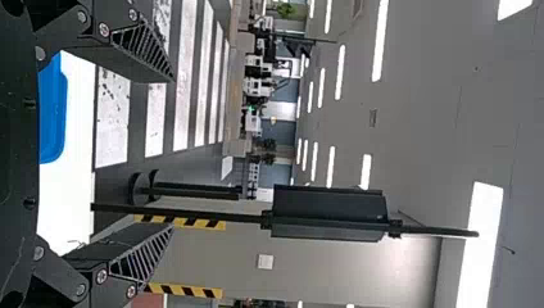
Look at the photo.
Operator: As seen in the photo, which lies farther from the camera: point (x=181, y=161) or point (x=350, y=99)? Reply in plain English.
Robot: Point (x=350, y=99) lies farther out.
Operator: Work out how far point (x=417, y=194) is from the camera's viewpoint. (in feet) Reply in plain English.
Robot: Roughly 9.3 ft from the viewpoint.
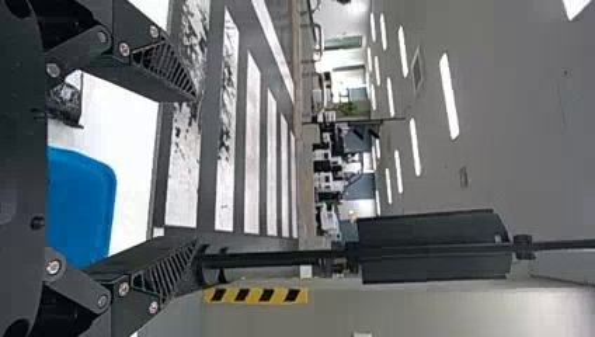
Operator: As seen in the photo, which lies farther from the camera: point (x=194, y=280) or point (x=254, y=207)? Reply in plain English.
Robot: Point (x=254, y=207) lies farther out.
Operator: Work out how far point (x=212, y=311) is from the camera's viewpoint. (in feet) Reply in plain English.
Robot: Roughly 7.3 ft from the viewpoint.
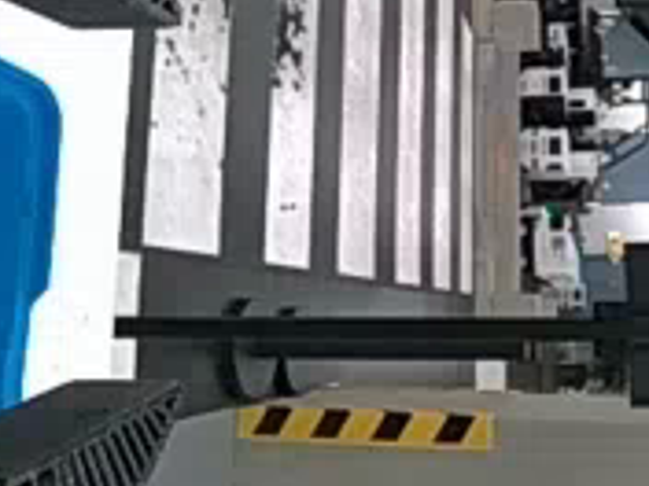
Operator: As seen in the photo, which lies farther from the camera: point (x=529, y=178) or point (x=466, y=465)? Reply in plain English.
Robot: Point (x=529, y=178) lies farther out.
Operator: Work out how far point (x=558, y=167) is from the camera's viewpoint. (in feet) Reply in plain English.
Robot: Roughly 30.0 ft from the viewpoint.
